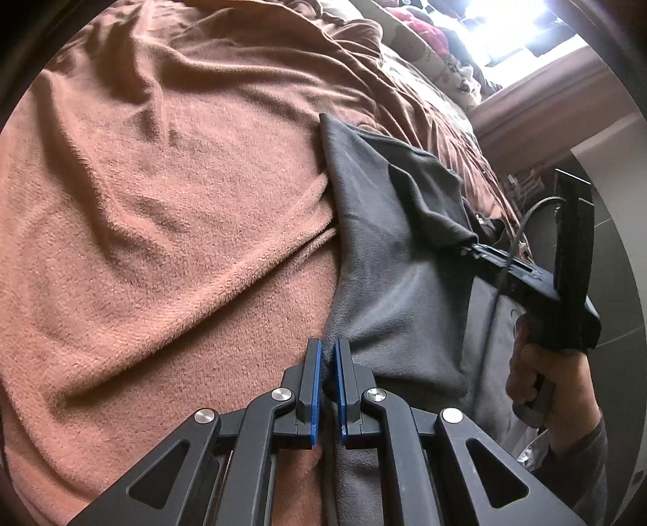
[INFO] measured depth of the point at column 368, row 335: 13 centimeters
[INFO] the brown blanket near column 162, row 211 depth estimate: 9 centimeters
[INFO] the grey shirt near column 388, row 259/the point at column 266, row 265 farther from lens: the grey shirt near column 388, row 259
[INFO] depth of the point at column 279, row 219: 14 centimeters
[INFO] the point at column 126, row 360 vs the point at column 369, row 104 closest: the point at column 126, row 360
